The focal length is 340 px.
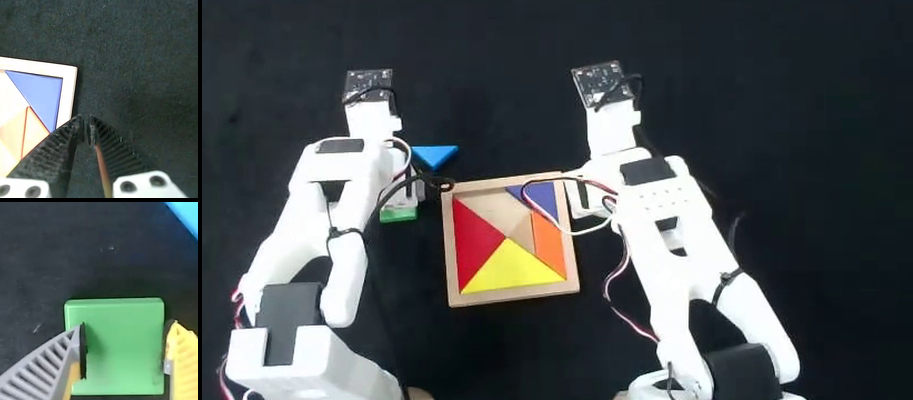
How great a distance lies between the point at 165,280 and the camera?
12.0 centimetres

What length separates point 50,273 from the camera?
0.395 ft

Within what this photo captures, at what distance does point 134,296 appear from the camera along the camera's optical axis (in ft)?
0.40

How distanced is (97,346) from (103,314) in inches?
0.47

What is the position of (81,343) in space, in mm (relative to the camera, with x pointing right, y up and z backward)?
(-6, -14, -112)

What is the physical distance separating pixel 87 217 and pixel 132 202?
0.053 ft

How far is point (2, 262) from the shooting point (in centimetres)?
12.0

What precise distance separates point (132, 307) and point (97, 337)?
0.02 metres

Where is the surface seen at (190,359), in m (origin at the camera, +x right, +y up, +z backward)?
(0.028, -0.018, -0.105)

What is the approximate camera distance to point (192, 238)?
116mm

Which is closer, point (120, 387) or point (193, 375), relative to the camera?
point (193, 375)

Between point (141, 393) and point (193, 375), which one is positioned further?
point (141, 393)

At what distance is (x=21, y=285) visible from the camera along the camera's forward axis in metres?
0.12

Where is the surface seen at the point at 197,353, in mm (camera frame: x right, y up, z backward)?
(31, -16, -107)

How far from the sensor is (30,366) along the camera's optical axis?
103 millimetres

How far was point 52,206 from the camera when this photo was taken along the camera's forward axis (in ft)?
0.38

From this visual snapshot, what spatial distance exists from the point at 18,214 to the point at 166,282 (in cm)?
5.7

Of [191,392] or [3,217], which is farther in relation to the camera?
[3,217]

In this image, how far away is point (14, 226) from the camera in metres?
0.12

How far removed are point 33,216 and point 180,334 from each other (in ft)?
0.21

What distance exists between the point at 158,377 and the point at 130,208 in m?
0.06
